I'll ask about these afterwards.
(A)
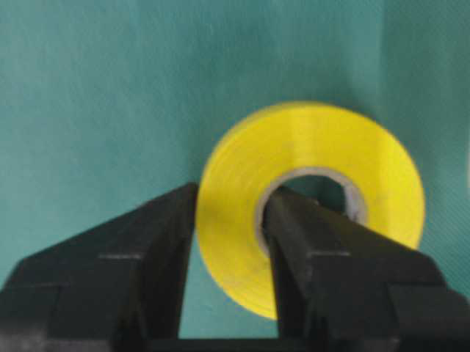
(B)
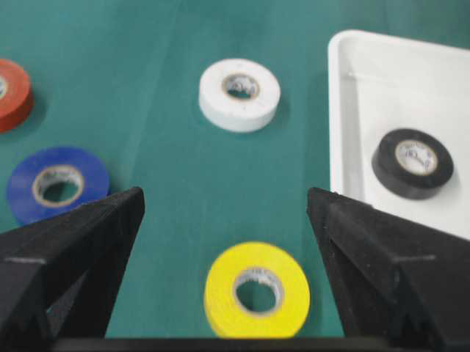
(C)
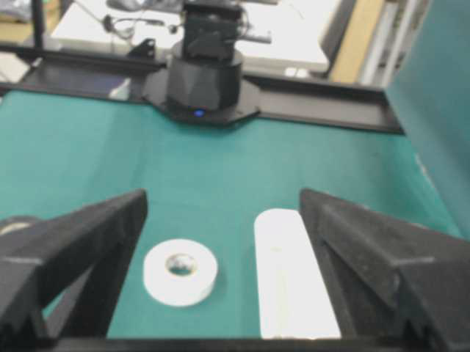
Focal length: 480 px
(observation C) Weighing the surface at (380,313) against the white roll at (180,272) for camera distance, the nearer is the surface at (380,313).
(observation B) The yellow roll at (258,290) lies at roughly 0.344 m from the camera.
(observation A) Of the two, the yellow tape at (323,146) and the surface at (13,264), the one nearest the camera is the yellow tape at (323,146).
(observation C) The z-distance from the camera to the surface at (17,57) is 0.868 m.
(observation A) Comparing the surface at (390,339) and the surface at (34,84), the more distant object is the surface at (34,84).
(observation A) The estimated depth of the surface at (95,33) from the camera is 0.157 m.
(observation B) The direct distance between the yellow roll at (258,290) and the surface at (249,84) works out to 0.201 m.
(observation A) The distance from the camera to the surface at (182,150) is 0.167 m.
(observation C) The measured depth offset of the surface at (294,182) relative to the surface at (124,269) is 0.525 m.
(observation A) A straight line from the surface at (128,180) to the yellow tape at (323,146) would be 0.071 m long.
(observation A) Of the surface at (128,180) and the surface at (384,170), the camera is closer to the surface at (384,170).
